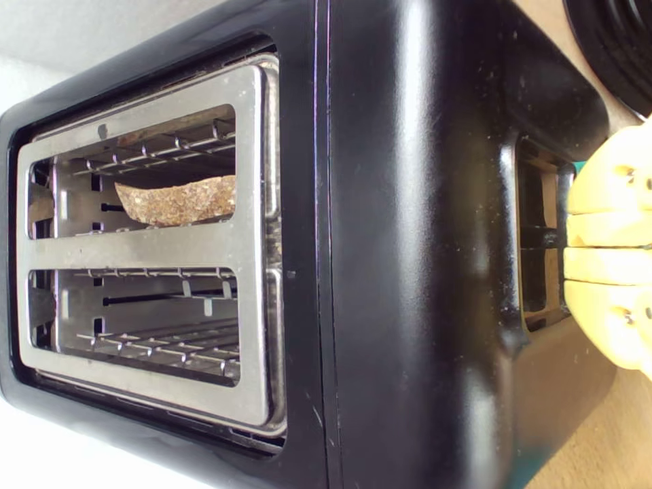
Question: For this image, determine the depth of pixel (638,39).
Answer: 37.9cm

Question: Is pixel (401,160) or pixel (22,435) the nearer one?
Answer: Pixel (401,160)

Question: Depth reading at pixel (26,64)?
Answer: 49.7cm

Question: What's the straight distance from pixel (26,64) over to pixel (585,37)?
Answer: 50.5cm

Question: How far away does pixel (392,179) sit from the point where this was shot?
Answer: 19.0cm

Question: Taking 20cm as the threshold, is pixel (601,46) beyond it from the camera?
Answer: Yep

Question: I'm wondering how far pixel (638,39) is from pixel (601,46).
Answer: 2.4cm

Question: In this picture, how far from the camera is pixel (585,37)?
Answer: 40.1cm

